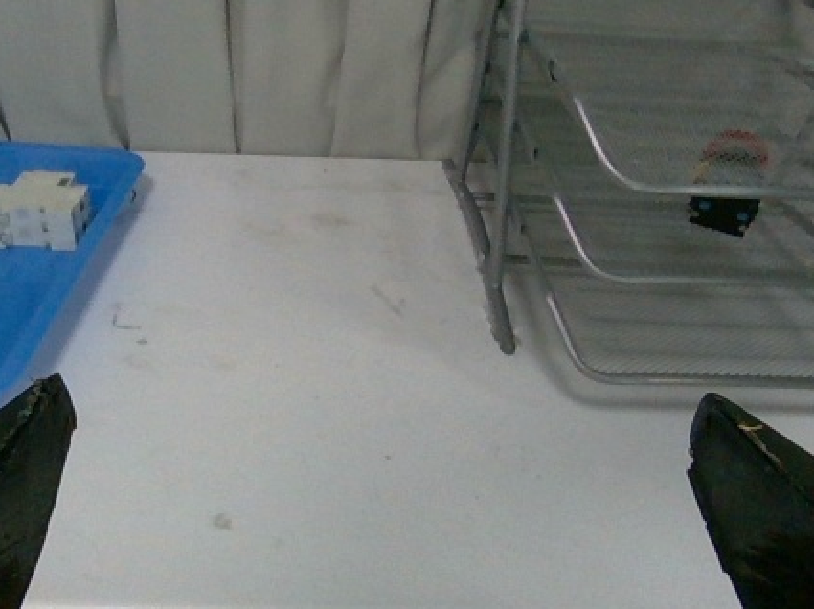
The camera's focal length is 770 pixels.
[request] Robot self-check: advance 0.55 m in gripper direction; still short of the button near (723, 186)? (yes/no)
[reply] no
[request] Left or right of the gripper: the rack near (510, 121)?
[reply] right
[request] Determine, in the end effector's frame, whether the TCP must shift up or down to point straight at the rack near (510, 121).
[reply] down
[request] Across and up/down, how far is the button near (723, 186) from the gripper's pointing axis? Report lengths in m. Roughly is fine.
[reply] 0.20 to the right, 0.10 down
